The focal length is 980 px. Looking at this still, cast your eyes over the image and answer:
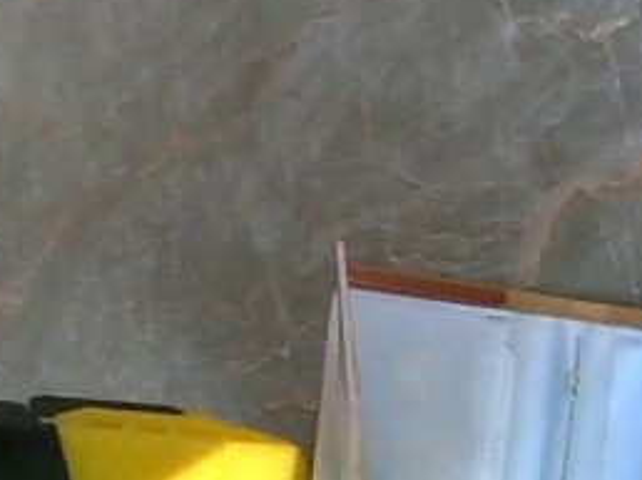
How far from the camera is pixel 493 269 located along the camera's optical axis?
0.211 m

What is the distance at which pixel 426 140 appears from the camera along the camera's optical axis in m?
0.233

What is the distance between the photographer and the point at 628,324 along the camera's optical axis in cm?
17.9

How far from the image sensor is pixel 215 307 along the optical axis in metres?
0.304

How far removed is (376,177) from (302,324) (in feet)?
0.156

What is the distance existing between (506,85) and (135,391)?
0.185m

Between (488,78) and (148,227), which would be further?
(148,227)

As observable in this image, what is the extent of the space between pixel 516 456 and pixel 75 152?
0.880 ft

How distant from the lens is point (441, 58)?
0.761 feet

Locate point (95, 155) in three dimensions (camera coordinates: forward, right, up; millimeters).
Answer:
(388, -88, 33)

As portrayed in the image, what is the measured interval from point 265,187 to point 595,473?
0.144 metres

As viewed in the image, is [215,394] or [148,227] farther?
[148,227]

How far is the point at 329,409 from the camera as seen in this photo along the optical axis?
0.247 metres

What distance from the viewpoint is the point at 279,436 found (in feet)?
0.818

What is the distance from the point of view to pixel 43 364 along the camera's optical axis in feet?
1.340

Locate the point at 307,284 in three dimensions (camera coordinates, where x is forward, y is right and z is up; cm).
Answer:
(26.6, -0.3, -1.2)

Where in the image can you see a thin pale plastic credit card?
(354,466)

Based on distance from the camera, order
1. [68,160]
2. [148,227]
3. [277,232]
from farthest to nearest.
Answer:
1. [68,160]
2. [148,227]
3. [277,232]
